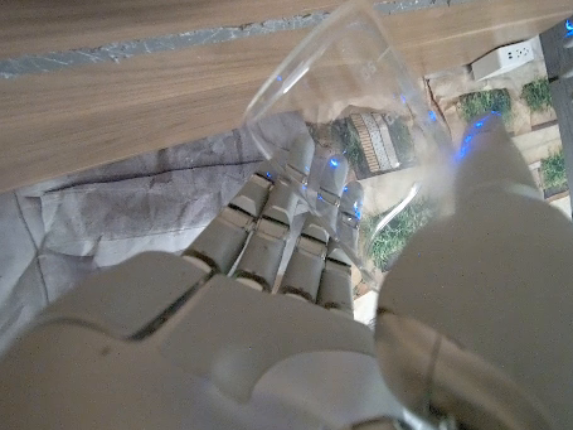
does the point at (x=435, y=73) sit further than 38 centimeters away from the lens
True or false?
true
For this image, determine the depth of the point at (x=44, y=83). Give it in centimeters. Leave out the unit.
22.7
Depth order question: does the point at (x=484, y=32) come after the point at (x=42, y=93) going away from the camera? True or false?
true
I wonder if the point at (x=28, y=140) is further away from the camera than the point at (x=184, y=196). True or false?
false
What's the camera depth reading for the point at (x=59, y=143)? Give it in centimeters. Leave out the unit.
32.5
